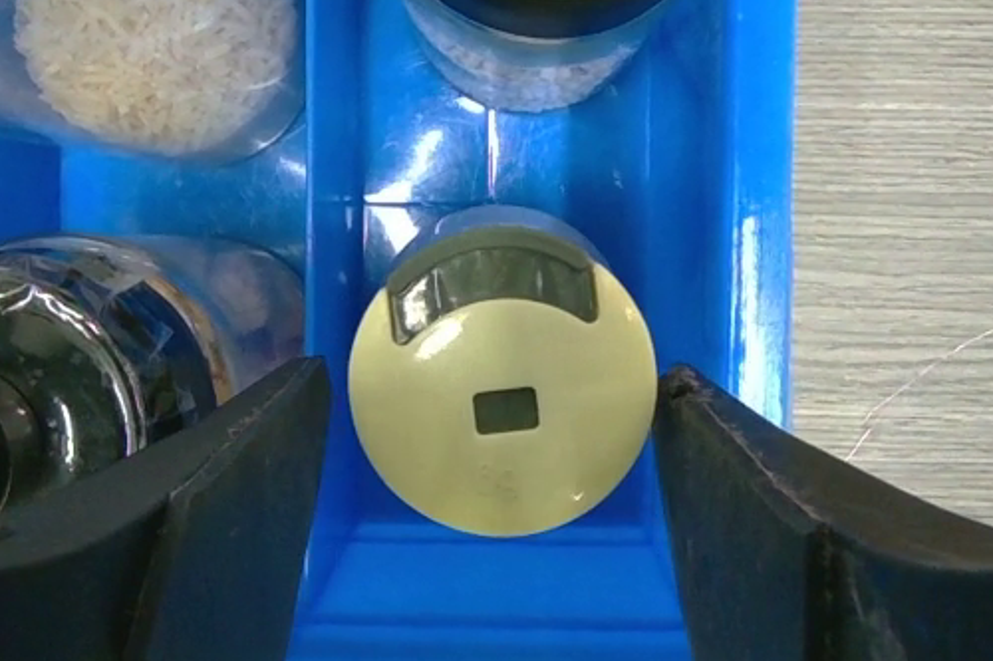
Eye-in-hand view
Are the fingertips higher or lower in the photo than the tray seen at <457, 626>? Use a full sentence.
In the photo, the fingertips appear higher than the tray seen at <457, 626>.
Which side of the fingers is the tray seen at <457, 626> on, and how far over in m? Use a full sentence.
The sideways correction needed to align the end effector with the tray seen at <457, 626> is 0.006 metres left.
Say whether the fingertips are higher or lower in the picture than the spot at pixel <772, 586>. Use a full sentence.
In the picture, the fingertips appear higher than the spot at pixel <772, 586>.
